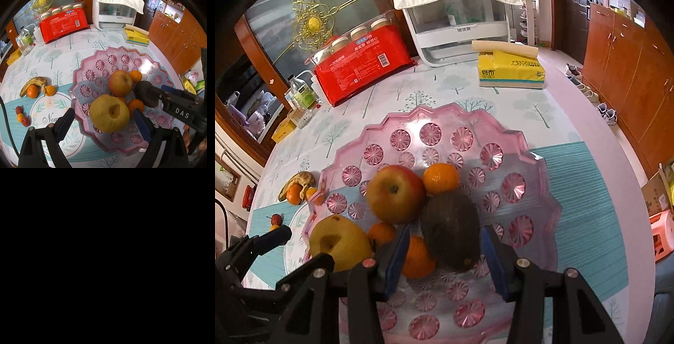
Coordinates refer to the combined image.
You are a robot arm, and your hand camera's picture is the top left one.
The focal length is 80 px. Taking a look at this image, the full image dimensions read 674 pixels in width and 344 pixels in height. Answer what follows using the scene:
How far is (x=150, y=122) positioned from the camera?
75 mm

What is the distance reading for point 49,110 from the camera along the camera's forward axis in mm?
186

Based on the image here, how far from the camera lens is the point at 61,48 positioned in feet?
1.007

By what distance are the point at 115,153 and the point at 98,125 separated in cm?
11.9

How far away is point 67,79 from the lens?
235 mm

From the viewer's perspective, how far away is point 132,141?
124mm

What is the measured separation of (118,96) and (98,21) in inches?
16.39

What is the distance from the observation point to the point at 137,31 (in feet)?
1.016

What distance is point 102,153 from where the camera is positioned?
5.85 inches

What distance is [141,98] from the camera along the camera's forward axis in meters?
0.178

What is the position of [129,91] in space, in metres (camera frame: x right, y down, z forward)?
(0.064, 0.010, 0.183)

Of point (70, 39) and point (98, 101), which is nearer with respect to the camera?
point (98, 101)

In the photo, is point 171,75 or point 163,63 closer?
point 171,75

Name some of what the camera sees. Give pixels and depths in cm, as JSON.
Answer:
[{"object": "pear", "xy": [109, 114], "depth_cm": 11.7}]

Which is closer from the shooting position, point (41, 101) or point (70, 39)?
point (41, 101)

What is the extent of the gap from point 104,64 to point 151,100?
15.4cm

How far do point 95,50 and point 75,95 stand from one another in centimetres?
23.2

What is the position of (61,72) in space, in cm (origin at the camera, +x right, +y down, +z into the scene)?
(-14.5, -5.1, 24.5)
